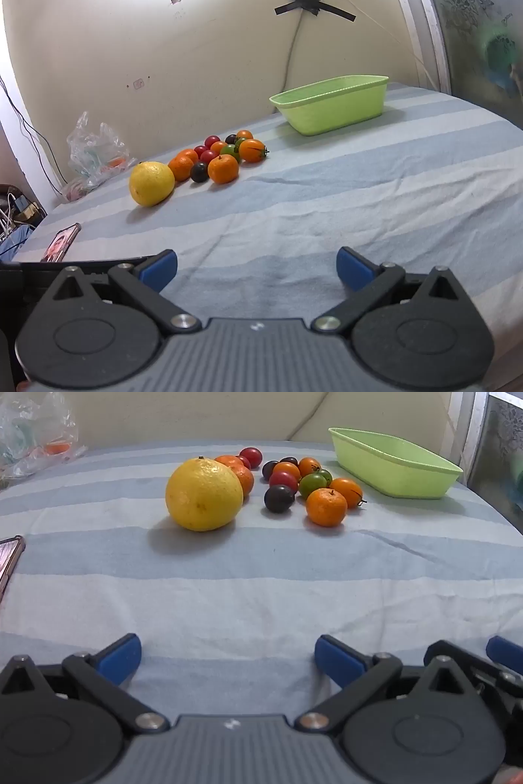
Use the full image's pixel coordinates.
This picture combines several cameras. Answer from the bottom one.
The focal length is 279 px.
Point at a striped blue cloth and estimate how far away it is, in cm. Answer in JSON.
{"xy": [224, 586], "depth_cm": 18.8}
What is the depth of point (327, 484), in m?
0.266
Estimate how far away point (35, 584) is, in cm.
18.7
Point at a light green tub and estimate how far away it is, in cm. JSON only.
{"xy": [392, 467], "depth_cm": 26.3}
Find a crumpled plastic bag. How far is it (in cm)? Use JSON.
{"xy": [27, 437], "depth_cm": 41.1}
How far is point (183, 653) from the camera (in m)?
0.150
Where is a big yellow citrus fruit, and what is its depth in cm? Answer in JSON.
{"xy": [204, 495], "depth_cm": 20.4}
